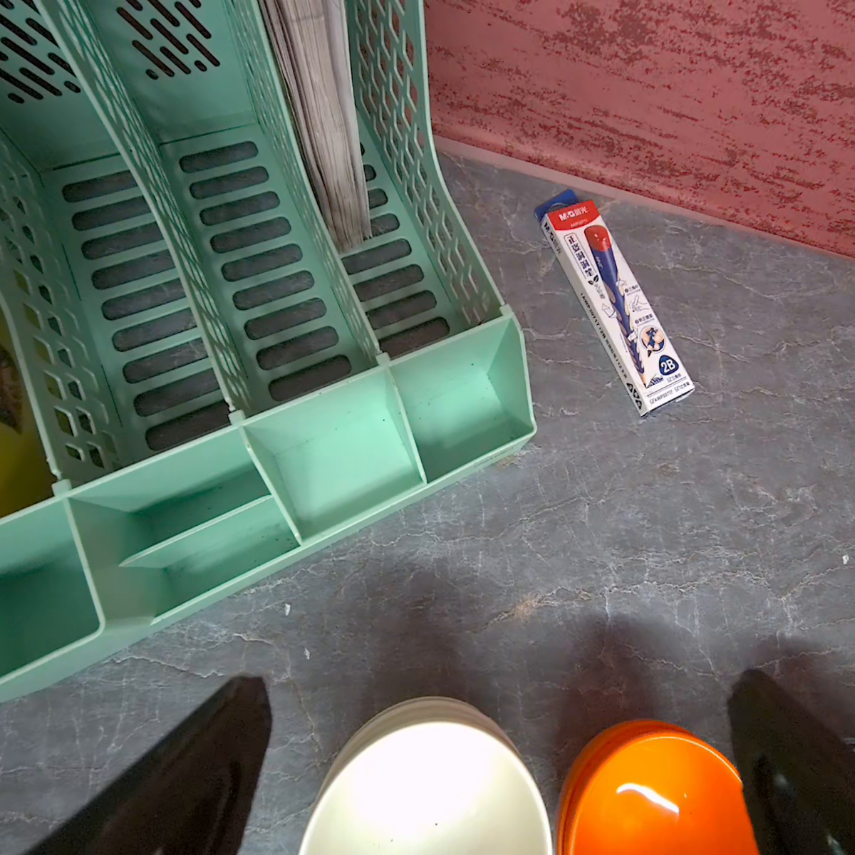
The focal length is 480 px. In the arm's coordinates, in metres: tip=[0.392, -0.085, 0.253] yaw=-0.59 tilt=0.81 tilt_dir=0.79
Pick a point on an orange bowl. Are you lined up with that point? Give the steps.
Orange bowl: pixel (651, 788)
Where the gripper would land if lowered vertically: (427, 623)
Gap right in the picture: about 0.132 m
Gap up in the picture: about -0.085 m
Picture right, in the arm's axes = (cos(yaw), sin(yaw)) = (cos(-0.59), sin(-0.59)) = (0.831, -0.556)
Picture up, in the arm's axes = (-sin(yaw), cos(yaw)) = (0.556, 0.831)
Move = gap right * picture right + gap up * picture up = 0.132 * (0.831, -0.556) + (-0.085) * (0.556, 0.831) = (0.062, -0.144) m
Target = tip + move = (0.392, -0.085) + (0.062, -0.144) = (0.454, -0.229) m
Length of the move = sqrt(0.062^2 + (-0.144)^2) = 0.157 m
Lined up (within 0.02 m)? 0.157 >= 0.02, so no
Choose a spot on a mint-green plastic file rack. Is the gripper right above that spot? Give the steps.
Mint-green plastic file rack: pixel (266, 387)
Where the gripper would land if lowered vertically: (427, 623)
Gap right in the picture: about -0.118 m
Gap up in the picture: about 0.146 m
Picture right, in the arm's axes = (cos(yaw), sin(yaw)) = (cos(-0.59), sin(-0.59)) = (0.831, -0.556)
Picture up, in the arm's axes = (-sin(yaw), cos(yaw)) = (0.556, 0.831)
Move = gap right * picture right + gap up * picture up = -0.118 * (0.831, -0.556) + 0.146 * (0.556, 0.831) = (-0.017, 0.187) m
Target = tip + move = (0.392, -0.085) + (-0.017, 0.187) = (0.375, 0.102) m
Length of the move = sqrt((-0.017)^2 + 0.187^2) = 0.188 m
Lined up (within 0.02 m)? 0.188 >= 0.02, so no
